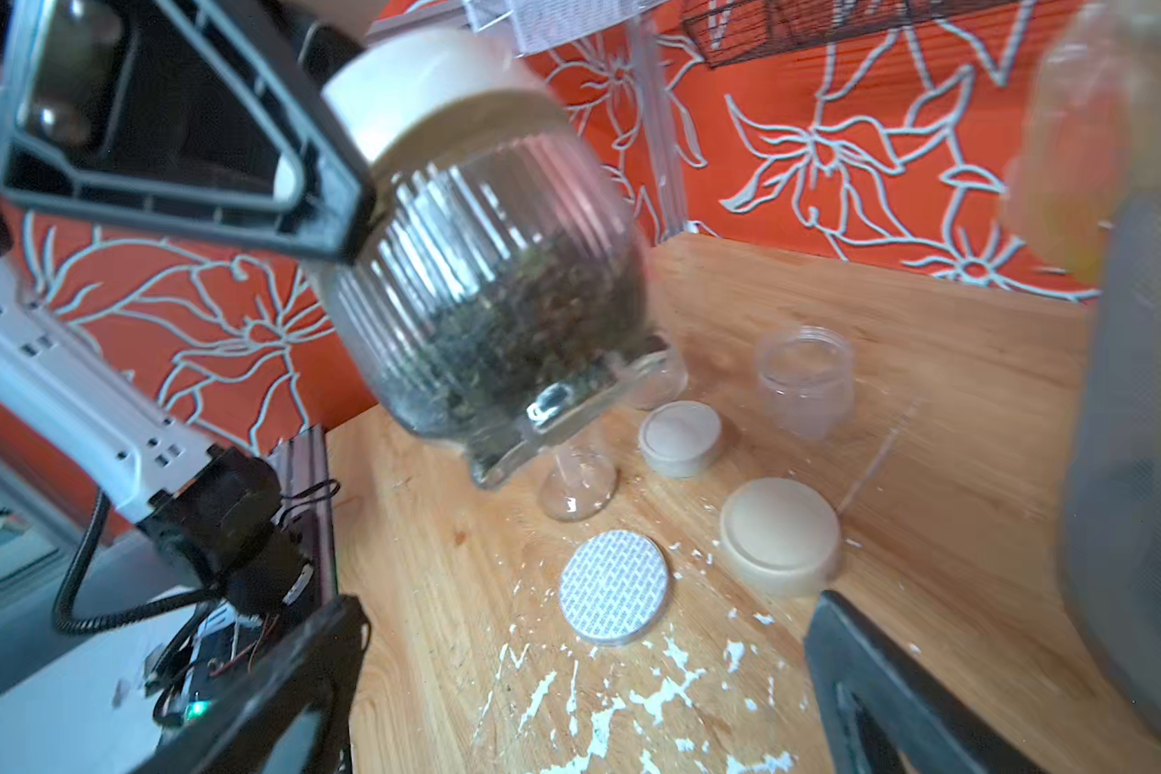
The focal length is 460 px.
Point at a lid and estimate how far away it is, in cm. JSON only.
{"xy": [616, 575], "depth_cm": 35.6}
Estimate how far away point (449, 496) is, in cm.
49.9
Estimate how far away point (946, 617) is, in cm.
28.0
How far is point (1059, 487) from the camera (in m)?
0.320
